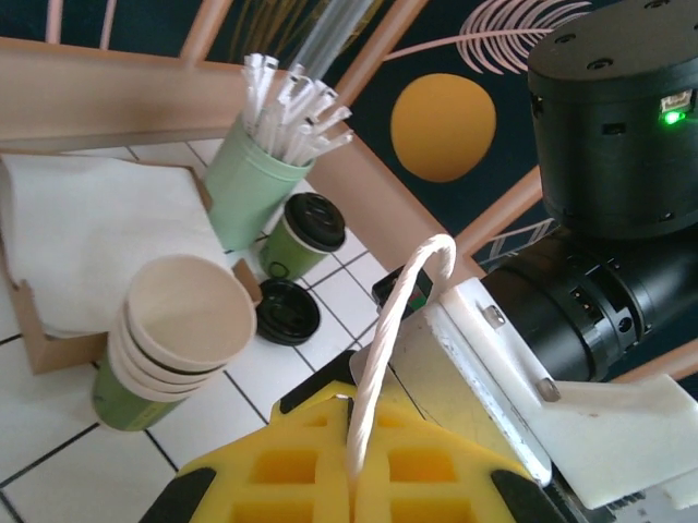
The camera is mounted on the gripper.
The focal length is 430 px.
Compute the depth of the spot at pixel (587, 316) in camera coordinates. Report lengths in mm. approximately 153 millimeters
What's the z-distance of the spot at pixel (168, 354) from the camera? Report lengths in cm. approximately 26.0 centimeters
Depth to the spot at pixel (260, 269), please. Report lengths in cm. approximately 58.1 centimeters
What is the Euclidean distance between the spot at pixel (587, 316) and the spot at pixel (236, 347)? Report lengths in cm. approximately 22.4 centimeters
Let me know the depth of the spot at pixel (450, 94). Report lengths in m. approximately 0.706 meters
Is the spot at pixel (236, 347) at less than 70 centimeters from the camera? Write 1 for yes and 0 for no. 1
